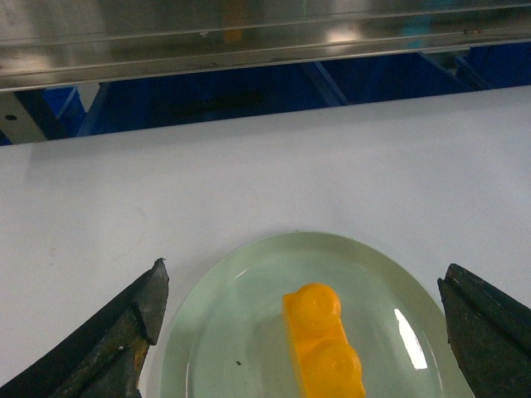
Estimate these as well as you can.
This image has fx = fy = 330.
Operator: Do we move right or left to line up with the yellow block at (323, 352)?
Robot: Right, judging by the image.
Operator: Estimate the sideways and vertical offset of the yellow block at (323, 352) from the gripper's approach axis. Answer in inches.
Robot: Move 0.7 inches right and 3.0 inches down.
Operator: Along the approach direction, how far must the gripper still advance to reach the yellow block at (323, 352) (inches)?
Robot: Still 1.2 inches.
